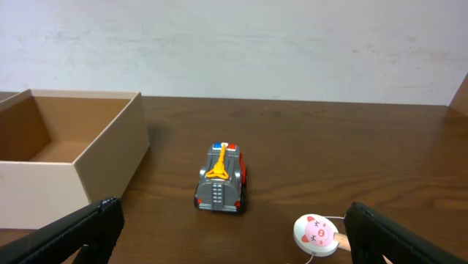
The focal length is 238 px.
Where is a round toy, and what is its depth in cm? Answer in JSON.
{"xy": [314, 233], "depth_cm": 26.2}
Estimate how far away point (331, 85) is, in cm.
60.1
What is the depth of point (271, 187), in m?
0.345
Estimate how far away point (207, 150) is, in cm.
42.3
